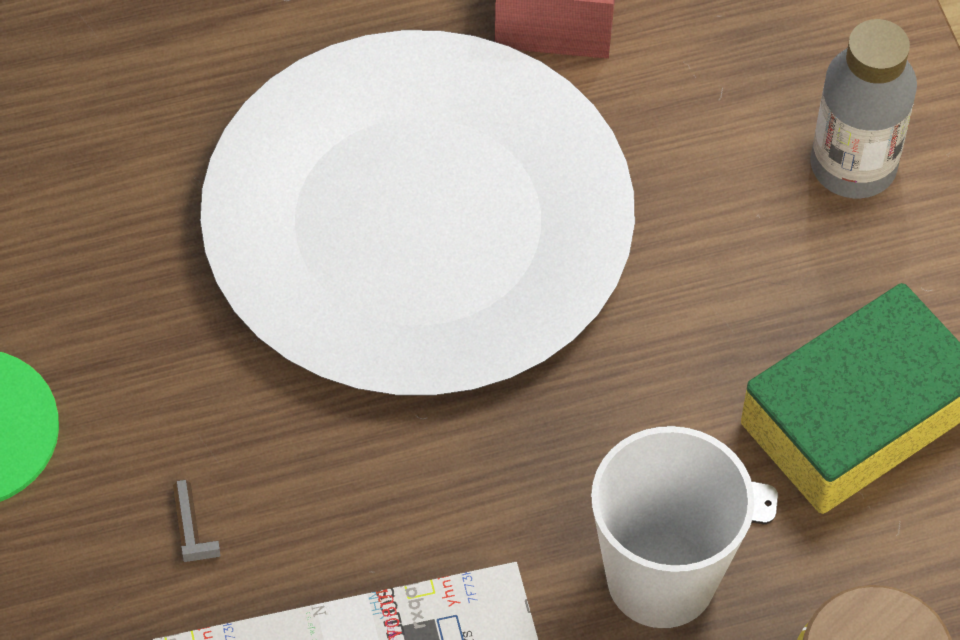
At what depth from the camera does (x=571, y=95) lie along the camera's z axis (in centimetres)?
157.6

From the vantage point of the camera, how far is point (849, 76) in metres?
1.497

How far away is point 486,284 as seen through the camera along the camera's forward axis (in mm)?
1531

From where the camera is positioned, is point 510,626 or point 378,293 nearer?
point 510,626

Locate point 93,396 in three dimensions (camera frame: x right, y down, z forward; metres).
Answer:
(-0.193, 0.038, 1.500)

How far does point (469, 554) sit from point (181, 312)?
7.85 inches

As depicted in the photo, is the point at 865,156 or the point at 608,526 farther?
the point at 865,156

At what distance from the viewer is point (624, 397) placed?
1503mm

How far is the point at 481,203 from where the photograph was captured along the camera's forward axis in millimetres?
1556

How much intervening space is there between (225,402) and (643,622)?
238 mm

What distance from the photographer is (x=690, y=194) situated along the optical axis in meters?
1.565

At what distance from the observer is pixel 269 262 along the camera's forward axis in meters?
1.529

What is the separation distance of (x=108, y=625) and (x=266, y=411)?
137mm

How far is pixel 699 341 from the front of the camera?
1.520m

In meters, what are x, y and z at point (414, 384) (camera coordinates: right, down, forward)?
(-0.032, 0.032, 1.487)

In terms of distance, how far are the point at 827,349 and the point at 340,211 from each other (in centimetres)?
26.5

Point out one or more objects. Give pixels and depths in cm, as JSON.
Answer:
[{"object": "cup", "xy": [669, 521], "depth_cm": 145.2}, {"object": "plate", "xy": [417, 212], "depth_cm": 155.3}]

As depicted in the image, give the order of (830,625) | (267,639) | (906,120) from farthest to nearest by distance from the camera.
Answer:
(906,120) > (267,639) > (830,625)
